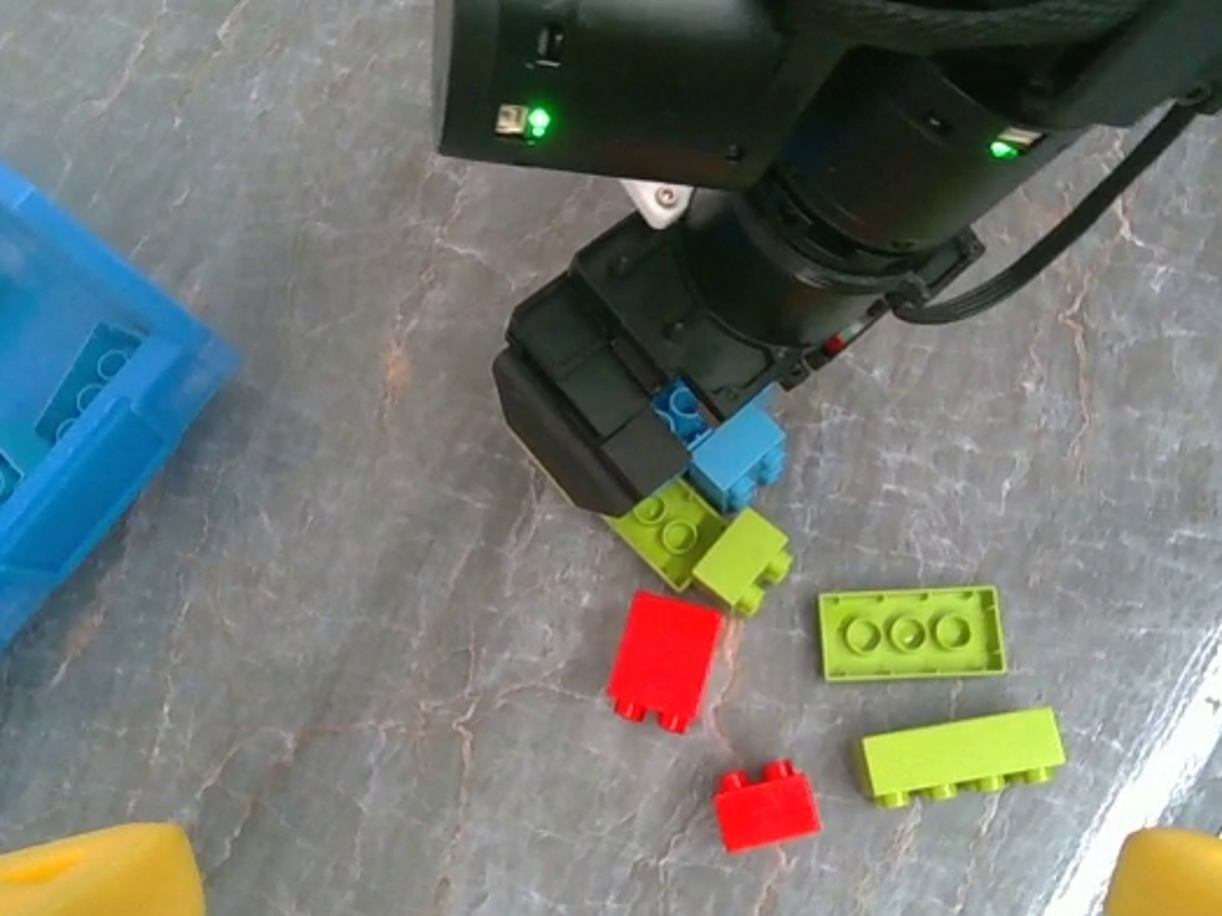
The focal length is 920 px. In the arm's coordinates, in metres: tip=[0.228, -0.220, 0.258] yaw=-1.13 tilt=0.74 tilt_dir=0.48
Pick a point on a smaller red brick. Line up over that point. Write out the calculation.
Smaller red brick: pixel (767, 807)
Going straight down, the gripper lands at: (687, 821)
Offset right in the picture ≈ 0.027 m
Offset up in the picture ≈ 0.005 m
Picture right, in the arm's axes = (cos(yaw), sin(yaw)) = (cos(-1.13), sin(-1.13)) = (0.427, -0.904)
Picture up, in the arm's axes = (-sin(yaw), cos(yaw)) = (0.904, 0.427)
Move = offset right × picture right + offset up × picture up = 0.027 × (0.427, -0.904) + 0.005 × (0.904, 0.427) = (0.016, -0.022) m
Goal = tip + move = (0.228, -0.220) + (0.016, -0.022) = (0.244, -0.242) m
Length of the move = √(0.016² + (-0.022)²) = 0.027 m
Lined up already (within 0.02 m)? 0.027 ≥ 0.02, so no
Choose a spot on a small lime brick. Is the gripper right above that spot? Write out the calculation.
Small lime brick: pixel (667, 526)
Going straight down, the gripper lands at: (687, 821)
Offset right in the picture ≈ -0.004 m
Offset up in the picture ≈ 0.107 m
Picture right, in the arm's axes = (cos(yaw), sin(yaw)) = (cos(-1.13), sin(-1.13)) = (0.427, -0.904)
Picture up, in the arm's axes = (-sin(yaw), cos(yaw)) = (0.904, 0.427)
Move = offset right × picture right + offset up × picture up = -0.004 × (0.427, -0.904) + 0.107 × (0.904, 0.427) = (0.095, 0.049) m
Goal = tip + move = (0.228, -0.220) + (0.095, 0.049) = (0.323, -0.171) m
Length of the move = √(0.095² + 0.049²) = 0.107 m
Lined up (within 0.02 m)? 0.107 ≥ 0.02, so no
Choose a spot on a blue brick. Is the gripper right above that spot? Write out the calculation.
Blue brick: pixel (737, 449)
Going straight down, the gripper lands at: (687, 821)
Offset right in the picture ≈ 0.023 m
Offset up in the picture ≈ 0.130 m
Picture right, in the arm's axes = (cos(yaw), sin(yaw)) = (cos(-1.13), sin(-1.13)) = (0.427, -0.904)
Picture up, in the arm's axes = (-sin(yaw), cos(yaw)) = (0.904, 0.427)
Move = offset right × picture right + offset up × picture up = 0.023 × (0.427, -0.904) + 0.130 × (0.904, 0.427) = (0.127, 0.035) m
Goal = tip + move = (0.228, -0.220) + (0.127, 0.035) = (0.355, -0.185) m
Length of the move = √(0.127² + 0.035²) = 0.132 m
Lined up (within 0.02 m)? 0.132 ≥ 0.02, so no
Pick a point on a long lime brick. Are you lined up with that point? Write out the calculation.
Long lime brick: pixel (963, 755)
Going straight down, the gripper lands at: (687, 821)
Offset right in the picture ≈ 0.092 m
Offset up in the picture ≈ 0.020 m
Picture right, in the arm's axes = (cos(yaw), sin(yaw)) = (cos(-1.13), sin(-1.13)) = (0.427, -0.904)
Picture up, in the arm's axes = (-sin(yaw), cos(yaw)) = (0.904, 0.427)
Move = offset right × picture right + offset up × picture up = 0.092 × (0.427, -0.904) + 0.020 × (0.904, 0.427) = (0.057, -0.075) m
Goal = tip + move = (0.228, -0.220) + (0.057, -0.075) = (0.285, -0.295) m
Length of the move = √(0.057² + (-0.075)²) = 0.094 m
Lined up (within 0.02 m)? 0.094 ≥ 0.02, so no
